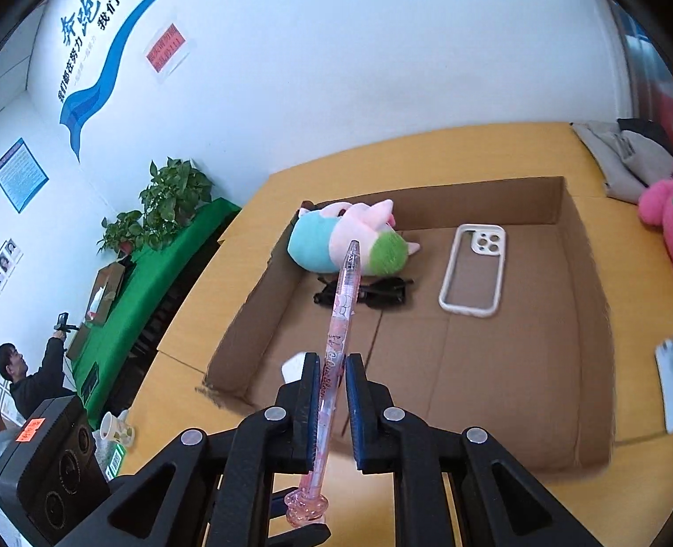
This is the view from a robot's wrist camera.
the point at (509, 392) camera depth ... 0.215 m
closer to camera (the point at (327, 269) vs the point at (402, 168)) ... the point at (327, 269)
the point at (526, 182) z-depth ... 0.287 m
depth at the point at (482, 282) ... 0.310 m
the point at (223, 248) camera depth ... 0.762 m
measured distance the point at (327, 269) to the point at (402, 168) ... 0.364 m
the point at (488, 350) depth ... 0.256 m
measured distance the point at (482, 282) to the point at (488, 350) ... 0.092 m
